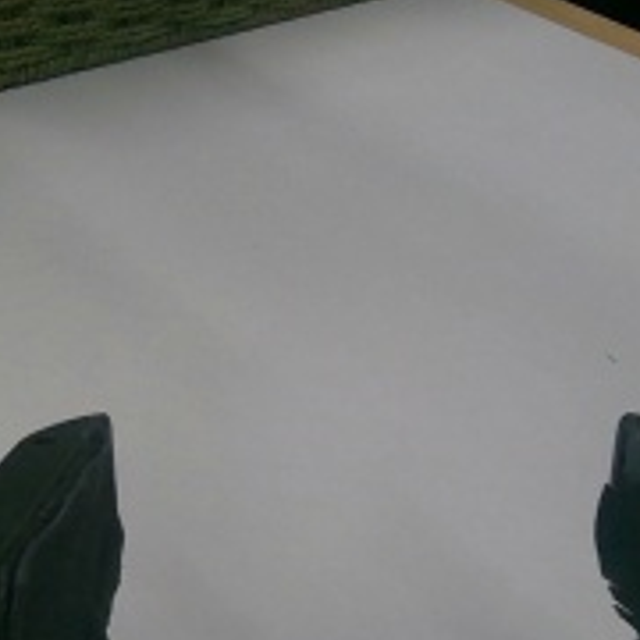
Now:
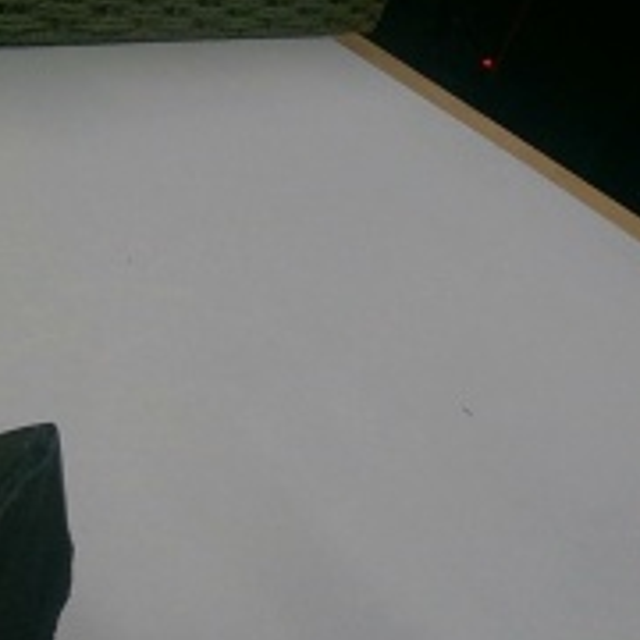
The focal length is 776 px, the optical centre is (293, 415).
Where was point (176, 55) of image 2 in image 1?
[298, 32]
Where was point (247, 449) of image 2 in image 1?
[383, 423]
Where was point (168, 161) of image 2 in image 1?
[295, 143]
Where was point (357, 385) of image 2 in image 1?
[497, 347]
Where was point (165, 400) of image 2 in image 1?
[299, 381]
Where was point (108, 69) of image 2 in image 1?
[232, 60]
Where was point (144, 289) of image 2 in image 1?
[275, 275]
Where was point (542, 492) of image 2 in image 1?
out of view
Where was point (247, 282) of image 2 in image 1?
[378, 254]
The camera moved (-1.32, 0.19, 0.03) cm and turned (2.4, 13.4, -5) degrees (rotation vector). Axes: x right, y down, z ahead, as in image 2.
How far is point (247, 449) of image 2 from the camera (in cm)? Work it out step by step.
Match in image 1: (383, 423)
Lens distortion: small
Without the rotation = (383, 423) rotated by (-2.4, -13.4, 5) degrees = (198, 456)
Parallax in x = 198 - 247 = -49 px
Pixels from centre = 198 - 293 = -95 px
Depth = (focal length * move right - pixels from centre * move ahead) / parallax = (776 * (-1.32) - (-95) * 0.03) / (-49) = (-1024.32 - (-2.85)) / (-49) = -1021.47 / (-49) = 20.8 cm
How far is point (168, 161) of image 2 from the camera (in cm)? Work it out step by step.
Match in image 1: (295, 143)
Lens distortion: small
Without the rotation = (295, 143) rotated by (-2.4, -13.4, 5) degrees = (135, 166)
Parallax in x = 135 - 168 = -33 px
Pixels from centre = 135 - 293 = -158 px
Depth = (focal length * move right - pixels from centre * move ahead) / parallax = (776 * (-1.32) - (-158) * 0.03) / (-33) = (-1024.32 - (-4.74)) / (-33) = -1019.58 / (-33) = 30.9 cm
